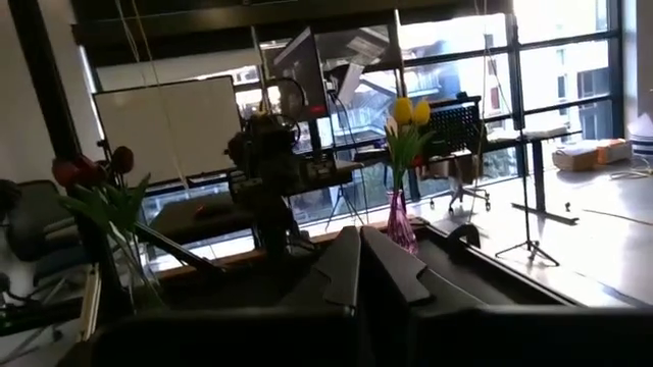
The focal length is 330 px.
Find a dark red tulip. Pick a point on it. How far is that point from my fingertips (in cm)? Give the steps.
Where the fingertips would meet: at (365, 240), depth ≈ 10.9 cm
Dark red tulip: at (123, 154), depth ≈ 51.5 cm
Ahead = object depth − fingertip depth = 51.5 − 10.9 = 40.6 cm
Right of the fingertips ≈ -34.0 cm
Down from the fingertips ≈ -6.5 cm
Total distance = √(ahead² + right² + down²) = √(40.6² + (-34.0)² + (-6.5)²) = 53.4 cm
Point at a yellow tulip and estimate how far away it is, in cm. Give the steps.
Pixel: (402, 106)
Edges: (403, 98), (403, 124)
Size in the image = 124 − 98 = 26 px
Physical size ≈ 5.4 cm
Depth = focal length × physical size / size in the image = 330 × 5.4 / 26 = 68.5 cm
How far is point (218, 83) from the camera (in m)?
3.056
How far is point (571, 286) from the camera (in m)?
1.915
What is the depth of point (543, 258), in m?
2.290
